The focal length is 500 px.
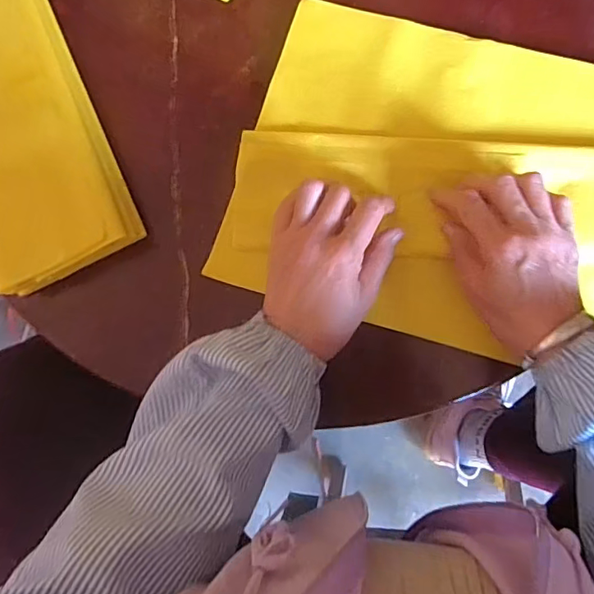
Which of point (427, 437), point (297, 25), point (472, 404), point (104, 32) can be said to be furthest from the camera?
point (427, 437)

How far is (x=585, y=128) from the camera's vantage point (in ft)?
1.249

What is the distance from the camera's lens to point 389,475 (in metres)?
0.905

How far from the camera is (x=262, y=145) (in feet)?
1.381

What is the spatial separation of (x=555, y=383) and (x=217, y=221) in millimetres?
292

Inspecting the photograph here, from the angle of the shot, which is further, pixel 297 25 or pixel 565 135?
pixel 297 25

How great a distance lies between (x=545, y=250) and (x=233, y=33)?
34.0cm

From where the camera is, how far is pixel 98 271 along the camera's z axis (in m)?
0.486

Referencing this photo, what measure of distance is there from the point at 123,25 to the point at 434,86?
0.303 m

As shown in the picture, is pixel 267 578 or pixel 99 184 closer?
pixel 267 578

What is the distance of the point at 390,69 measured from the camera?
0.415 m

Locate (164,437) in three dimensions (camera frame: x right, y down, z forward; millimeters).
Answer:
(-84, 89, 352)

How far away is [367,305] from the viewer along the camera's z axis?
385 mm

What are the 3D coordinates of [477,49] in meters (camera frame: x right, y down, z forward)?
(0.159, -0.219, 0.401)

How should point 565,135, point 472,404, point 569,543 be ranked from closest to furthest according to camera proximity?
point 569,543
point 565,135
point 472,404

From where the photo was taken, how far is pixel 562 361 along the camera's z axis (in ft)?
1.038

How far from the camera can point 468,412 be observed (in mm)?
787

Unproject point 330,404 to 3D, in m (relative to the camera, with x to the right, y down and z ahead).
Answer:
(0.032, 0.093, 0.458)

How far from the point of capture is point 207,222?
440 millimetres

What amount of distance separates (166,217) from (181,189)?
0.029 metres

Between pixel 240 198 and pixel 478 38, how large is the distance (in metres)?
0.256

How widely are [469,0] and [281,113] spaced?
0.701 ft
